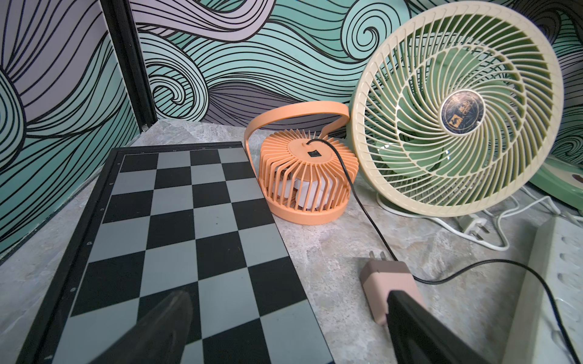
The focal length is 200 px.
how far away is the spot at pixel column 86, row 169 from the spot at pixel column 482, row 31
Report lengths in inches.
22 inches.
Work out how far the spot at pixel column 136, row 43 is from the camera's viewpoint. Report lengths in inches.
15 inches.
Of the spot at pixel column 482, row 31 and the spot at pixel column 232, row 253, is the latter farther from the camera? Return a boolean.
False
